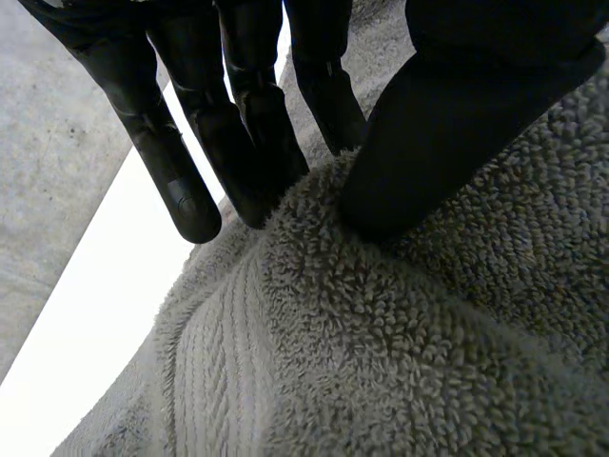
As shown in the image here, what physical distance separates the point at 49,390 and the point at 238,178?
312mm

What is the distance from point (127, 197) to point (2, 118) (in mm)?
185

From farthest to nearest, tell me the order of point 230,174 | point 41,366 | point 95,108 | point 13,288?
point 95,108 > point 13,288 > point 41,366 > point 230,174

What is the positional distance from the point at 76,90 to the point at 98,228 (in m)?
0.218

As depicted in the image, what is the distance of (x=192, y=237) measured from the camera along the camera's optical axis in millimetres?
124

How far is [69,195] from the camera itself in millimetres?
506

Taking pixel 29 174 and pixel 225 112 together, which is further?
pixel 29 174

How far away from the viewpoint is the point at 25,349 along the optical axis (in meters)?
0.422

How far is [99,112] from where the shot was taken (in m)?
0.556

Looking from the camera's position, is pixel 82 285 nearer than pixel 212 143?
No

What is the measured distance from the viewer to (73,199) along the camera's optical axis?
0.509 meters

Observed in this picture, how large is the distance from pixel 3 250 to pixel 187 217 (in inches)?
17.92

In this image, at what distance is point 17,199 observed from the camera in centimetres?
46.1

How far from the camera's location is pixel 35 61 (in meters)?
0.502

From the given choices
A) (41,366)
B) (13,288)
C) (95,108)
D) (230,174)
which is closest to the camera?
(230,174)

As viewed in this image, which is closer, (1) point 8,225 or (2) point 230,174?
(2) point 230,174

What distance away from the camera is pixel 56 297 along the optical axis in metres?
0.443

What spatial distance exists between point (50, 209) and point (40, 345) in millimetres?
184

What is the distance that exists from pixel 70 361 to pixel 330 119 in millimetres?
312

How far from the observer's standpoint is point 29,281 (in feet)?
1.499

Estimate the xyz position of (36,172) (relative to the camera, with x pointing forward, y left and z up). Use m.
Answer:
(0.482, 0.350, 0.077)

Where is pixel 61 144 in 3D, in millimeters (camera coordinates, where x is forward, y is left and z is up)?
(509, 335, 120)

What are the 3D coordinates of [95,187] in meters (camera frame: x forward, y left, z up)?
(0.533, 0.301, 0.064)
